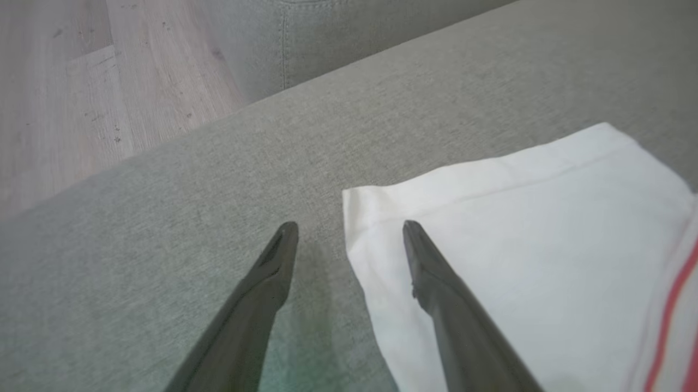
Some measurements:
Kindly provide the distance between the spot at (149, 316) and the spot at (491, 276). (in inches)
roughly 5.4 in
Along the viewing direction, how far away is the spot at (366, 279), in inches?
roughly 4.1 in
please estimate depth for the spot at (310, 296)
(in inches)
roughly 4.1 in
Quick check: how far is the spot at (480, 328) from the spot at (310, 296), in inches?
roughly 2.5 in
